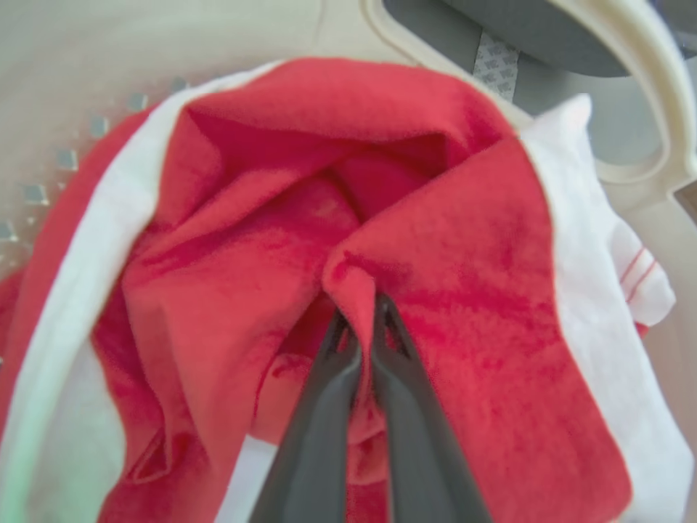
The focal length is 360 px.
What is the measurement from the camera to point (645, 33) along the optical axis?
7.2 cm

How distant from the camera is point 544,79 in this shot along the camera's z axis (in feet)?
0.94

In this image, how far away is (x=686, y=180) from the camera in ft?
0.28

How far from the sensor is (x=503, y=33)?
23.3 centimetres
